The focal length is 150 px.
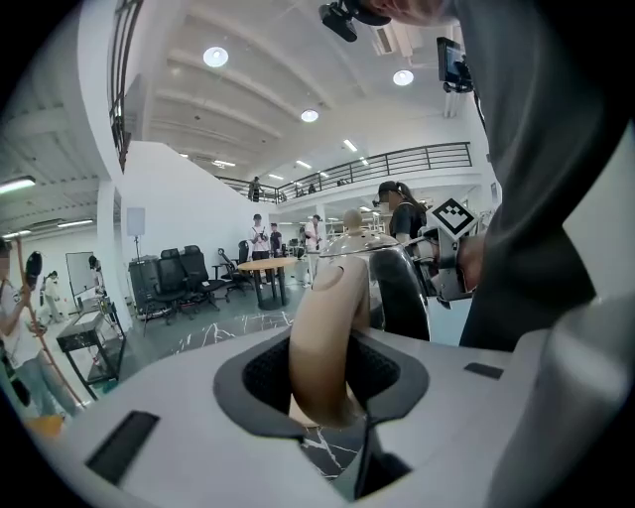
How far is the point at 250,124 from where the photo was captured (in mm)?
4674

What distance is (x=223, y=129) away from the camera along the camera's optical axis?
184.34 inches

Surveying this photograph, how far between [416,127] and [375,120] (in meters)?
1.41

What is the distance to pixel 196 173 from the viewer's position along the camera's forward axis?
286.8cm

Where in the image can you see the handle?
(327,303)

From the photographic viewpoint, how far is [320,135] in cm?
512.8

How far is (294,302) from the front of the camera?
8.470 feet

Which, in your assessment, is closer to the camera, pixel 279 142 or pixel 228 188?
pixel 228 188

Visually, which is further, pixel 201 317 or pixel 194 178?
pixel 194 178

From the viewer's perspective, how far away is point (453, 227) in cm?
18.1

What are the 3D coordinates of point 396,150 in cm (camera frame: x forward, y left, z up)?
(411.3, -260.5, 345.0)

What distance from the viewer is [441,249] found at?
0.613 feet

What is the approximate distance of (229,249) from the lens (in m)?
3.65

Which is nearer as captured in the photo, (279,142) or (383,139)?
(383,139)

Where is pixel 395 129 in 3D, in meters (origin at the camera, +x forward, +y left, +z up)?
(3.861, -2.581, 4.165)

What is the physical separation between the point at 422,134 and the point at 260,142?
6.87 metres

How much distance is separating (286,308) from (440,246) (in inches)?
96.34

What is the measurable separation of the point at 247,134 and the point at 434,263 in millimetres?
8230
